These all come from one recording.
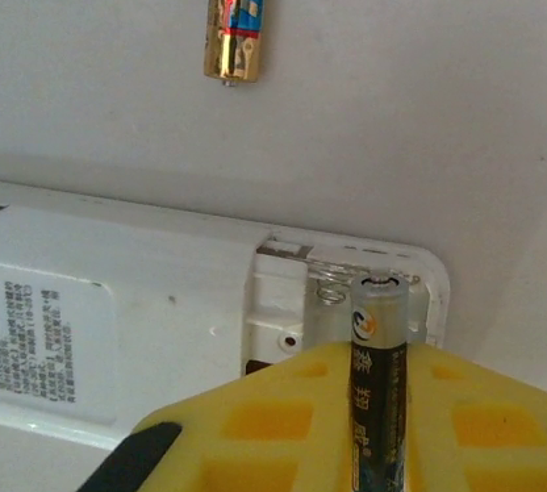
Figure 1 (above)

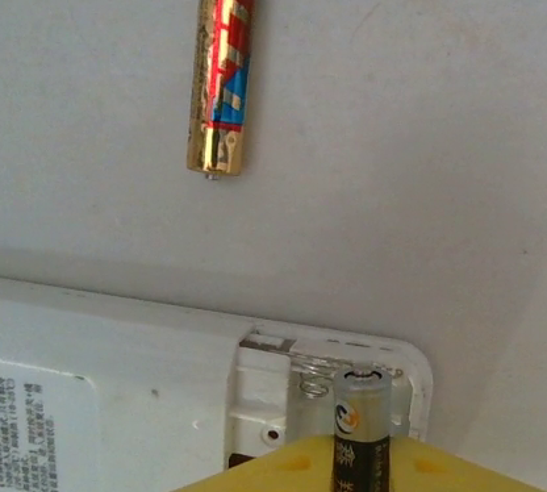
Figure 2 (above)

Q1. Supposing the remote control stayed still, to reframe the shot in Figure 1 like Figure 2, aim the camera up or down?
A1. up

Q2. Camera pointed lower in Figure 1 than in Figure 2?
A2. yes

